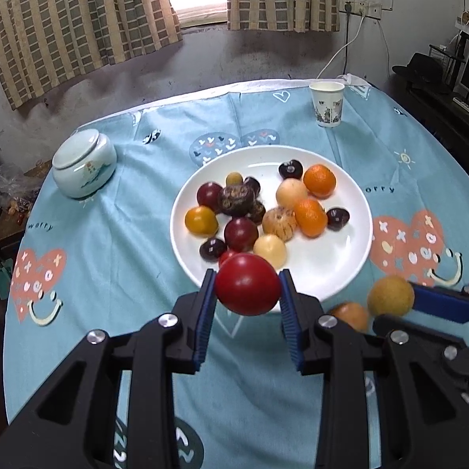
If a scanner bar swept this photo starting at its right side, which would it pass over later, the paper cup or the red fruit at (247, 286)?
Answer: the red fruit
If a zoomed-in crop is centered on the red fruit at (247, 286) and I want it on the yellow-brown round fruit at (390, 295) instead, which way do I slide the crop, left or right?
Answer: right
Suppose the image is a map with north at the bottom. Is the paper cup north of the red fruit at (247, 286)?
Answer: no
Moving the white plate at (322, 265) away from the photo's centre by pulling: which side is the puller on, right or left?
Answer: right
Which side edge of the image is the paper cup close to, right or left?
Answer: right
